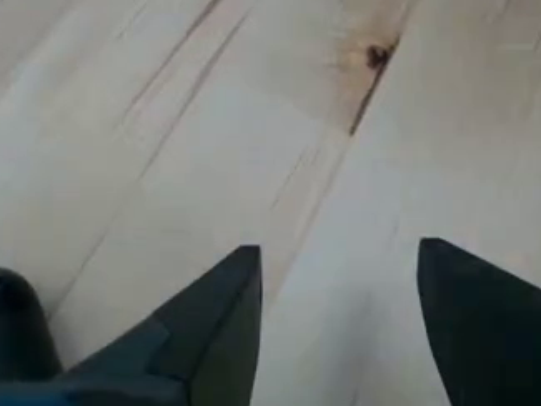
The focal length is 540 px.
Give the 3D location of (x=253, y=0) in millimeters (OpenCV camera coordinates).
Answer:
(-5, -60, 158)

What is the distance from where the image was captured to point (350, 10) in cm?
16.0

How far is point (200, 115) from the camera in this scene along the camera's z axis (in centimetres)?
14.4

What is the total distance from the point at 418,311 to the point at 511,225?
1.43 inches

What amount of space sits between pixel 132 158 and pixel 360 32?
7.6cm

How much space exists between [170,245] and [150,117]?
3.5 centimetres

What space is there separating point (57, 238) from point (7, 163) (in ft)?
0.077

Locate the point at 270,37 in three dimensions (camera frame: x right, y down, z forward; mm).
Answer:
(0, -48, 154)

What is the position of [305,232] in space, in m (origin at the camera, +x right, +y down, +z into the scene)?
(0.009, 0.007, 0.137)

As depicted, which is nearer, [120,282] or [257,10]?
[120,282]

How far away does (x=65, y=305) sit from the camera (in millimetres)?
126

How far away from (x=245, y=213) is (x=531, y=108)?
0.090m

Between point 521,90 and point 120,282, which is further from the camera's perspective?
point 521,90

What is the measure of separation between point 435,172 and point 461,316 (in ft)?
0.230

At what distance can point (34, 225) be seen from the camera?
13.1 cm

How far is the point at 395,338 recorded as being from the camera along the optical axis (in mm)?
131

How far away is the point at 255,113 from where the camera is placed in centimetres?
14.6

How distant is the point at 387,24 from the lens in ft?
0.525

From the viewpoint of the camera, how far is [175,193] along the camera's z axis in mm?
137

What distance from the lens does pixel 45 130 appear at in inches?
5.47
